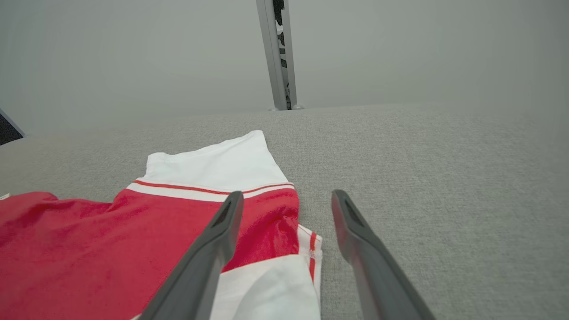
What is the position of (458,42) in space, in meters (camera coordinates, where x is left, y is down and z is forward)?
(-0.391, -0.302, 0.475)

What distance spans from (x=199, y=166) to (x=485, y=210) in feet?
0.86

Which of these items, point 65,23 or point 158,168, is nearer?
point 158,168

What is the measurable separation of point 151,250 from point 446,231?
0.22m

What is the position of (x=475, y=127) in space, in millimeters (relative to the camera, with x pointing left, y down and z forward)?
(-229, -59, 255)

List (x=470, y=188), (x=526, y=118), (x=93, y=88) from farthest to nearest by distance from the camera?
1. (x=93, y=88)
2. (x=526, y=118)
3. (x=470, y=188)

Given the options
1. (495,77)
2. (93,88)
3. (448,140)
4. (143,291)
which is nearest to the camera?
(143,291)

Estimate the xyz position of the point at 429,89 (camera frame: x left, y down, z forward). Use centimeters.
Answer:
(-37.0, -22.2, 55.1)

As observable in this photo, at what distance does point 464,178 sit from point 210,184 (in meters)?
0.23

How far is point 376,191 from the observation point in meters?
0.19

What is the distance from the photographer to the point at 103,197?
22.3 centimetres

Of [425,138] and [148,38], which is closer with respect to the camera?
[425,138]

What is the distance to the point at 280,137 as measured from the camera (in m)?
0.27

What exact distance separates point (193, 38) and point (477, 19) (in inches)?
25.18

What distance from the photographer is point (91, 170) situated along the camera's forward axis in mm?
267

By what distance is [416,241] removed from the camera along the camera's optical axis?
15.4 cm

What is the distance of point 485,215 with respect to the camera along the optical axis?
16.3cm

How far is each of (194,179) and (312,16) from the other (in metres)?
0.47

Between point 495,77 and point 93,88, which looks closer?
point 495,77

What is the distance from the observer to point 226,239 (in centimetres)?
7.9

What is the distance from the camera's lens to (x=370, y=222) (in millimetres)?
168

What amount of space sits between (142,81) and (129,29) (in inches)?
5.00

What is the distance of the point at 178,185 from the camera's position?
21.4 cm
